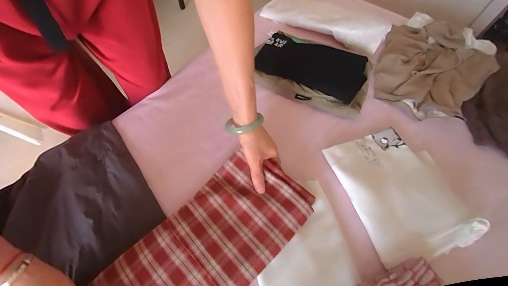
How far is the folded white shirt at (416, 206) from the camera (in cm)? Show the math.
Edges: (375, 133), (441, 254)
Physical size ~ 24.6 cm
Apparent size = sqrt((441 - 375)**2 + (254 - 133)**2) = 138 px
Focal length ~ 230 px
Depth = focal length * physical size / apparent size = 230 * 24.6 / 138 = 41.0 cm
